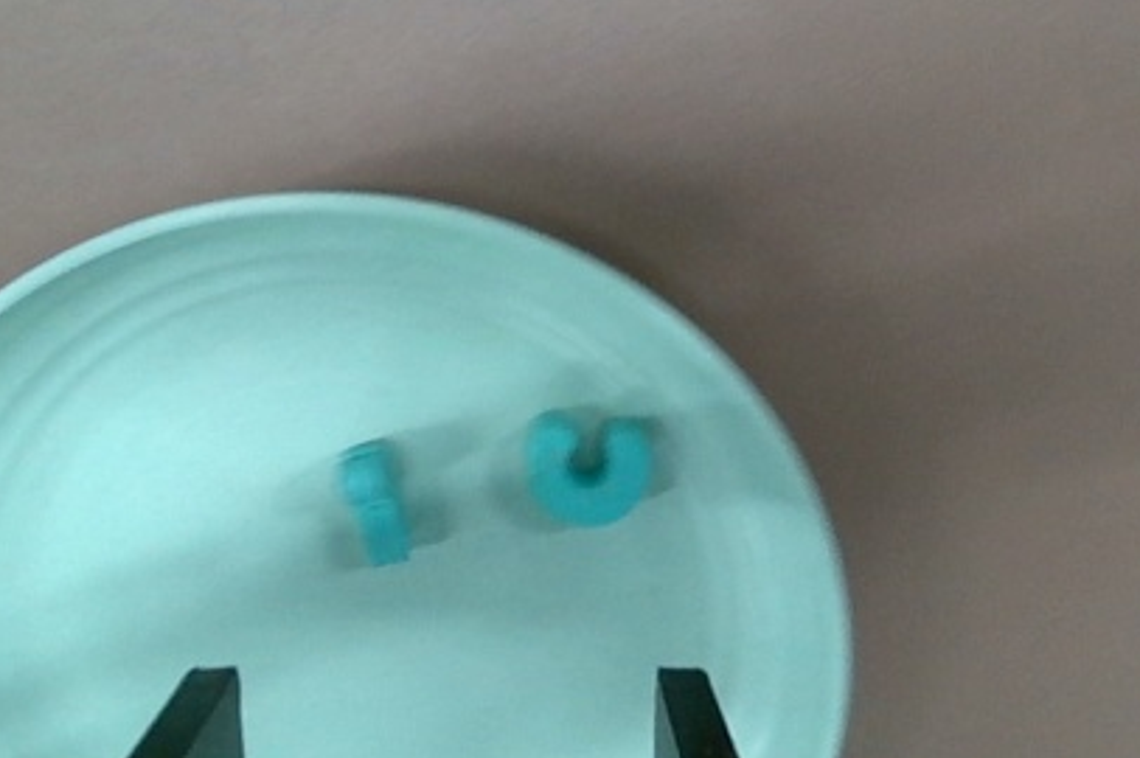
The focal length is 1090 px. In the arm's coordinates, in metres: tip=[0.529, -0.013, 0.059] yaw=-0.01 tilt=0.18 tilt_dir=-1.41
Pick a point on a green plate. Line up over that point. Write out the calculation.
Green plate: at (29, 520)
Going straight down, the gripper lands at: (454, 531)
Error right in the picture: about -0.086 m
Error up in the picture: about 0.005 m
Picture right, in the arm's axes = (cos(yaw), sin(yaw)) = (cos(-0.01), sin(-0.01)) = (1.000, -0.010)
Picture up, in the arm's axes = (-sin(yaw), cos(yaw)) = (0.010, 1.000)
Move = error right * picture right + error up * picture up = -0.086 * (1.000, -0.010) + 0.005 * (0.010, 1.000) = (-0.086, 0.006) m
Target = tip + move = (0.529, -0.013) + (-0.086, 0.006) = (0.443, -0.007) m
Length of the move = sqrt((-0.086)^2 + 0.006^2) = 0.086 m
Already lined up (within 0.02 m)? 0.086 >= 0.02, so no
